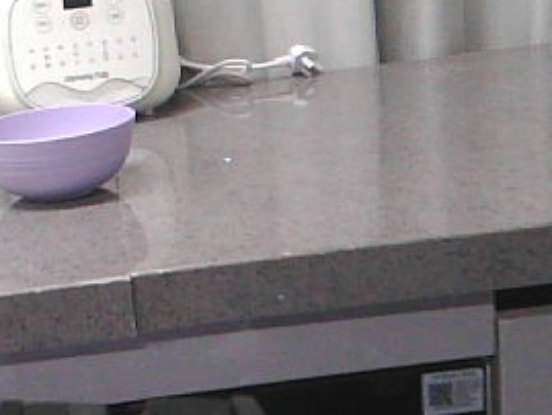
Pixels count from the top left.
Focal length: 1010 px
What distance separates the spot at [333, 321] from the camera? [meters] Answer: 0.649 m
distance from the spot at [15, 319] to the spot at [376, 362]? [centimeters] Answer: 23.0 cm
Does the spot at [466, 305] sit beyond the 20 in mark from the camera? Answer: Yep
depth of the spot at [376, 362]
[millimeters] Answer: 664 mm
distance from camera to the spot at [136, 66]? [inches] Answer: 40.0 in
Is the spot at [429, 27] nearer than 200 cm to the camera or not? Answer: Yep
